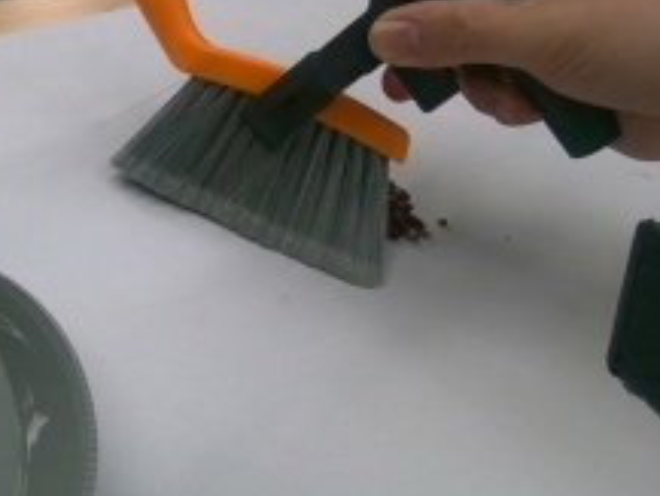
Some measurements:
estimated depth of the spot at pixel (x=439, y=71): 0.28 metres
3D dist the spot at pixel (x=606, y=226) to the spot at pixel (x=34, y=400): 0.32 metres
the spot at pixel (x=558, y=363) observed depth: 0.30 metres
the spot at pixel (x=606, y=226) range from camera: 0.40 metres
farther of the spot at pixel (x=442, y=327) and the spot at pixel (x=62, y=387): The spot at pixel (x=442, y=327)
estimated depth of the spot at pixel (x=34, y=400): 0.20 metres
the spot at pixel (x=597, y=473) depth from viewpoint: 0.26 metres
